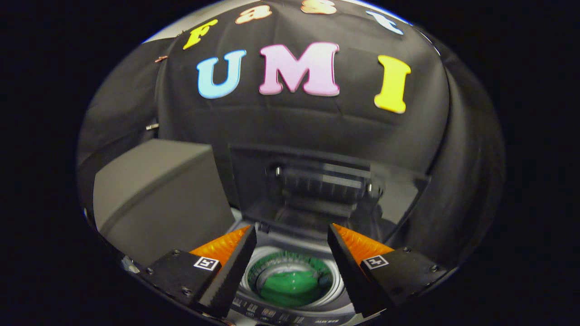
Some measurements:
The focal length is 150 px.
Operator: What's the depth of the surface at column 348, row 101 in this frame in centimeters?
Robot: 62
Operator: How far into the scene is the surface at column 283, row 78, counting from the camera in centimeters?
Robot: 62
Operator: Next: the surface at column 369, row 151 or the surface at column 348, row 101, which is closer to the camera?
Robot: surface at column 348, row 101
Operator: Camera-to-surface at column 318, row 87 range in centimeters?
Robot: 62
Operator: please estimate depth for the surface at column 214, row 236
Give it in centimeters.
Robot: 28
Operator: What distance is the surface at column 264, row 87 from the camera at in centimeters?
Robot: 67
